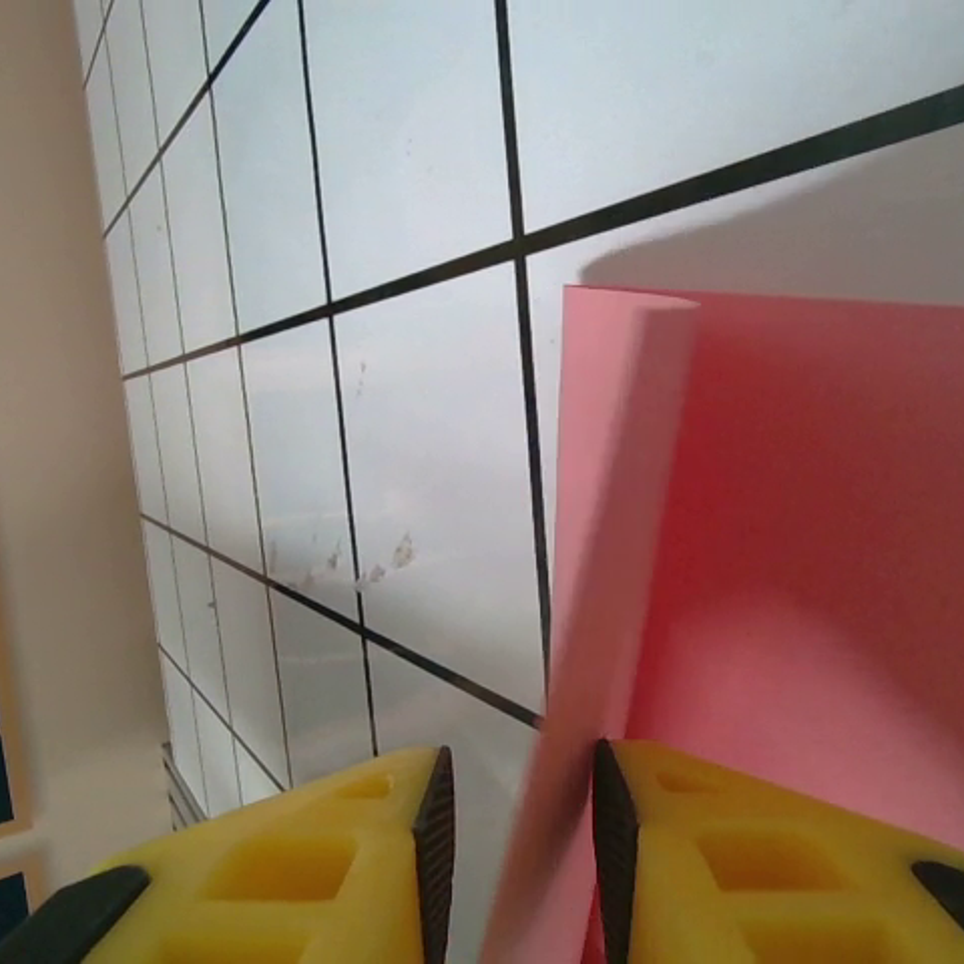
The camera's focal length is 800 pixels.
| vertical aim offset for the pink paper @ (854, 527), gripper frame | Up: 0.9 inches. |
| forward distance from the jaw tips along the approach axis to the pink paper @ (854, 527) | 0.8 inches. |
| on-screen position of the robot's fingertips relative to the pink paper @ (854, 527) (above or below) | Below. |
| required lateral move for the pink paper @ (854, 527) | Right. |
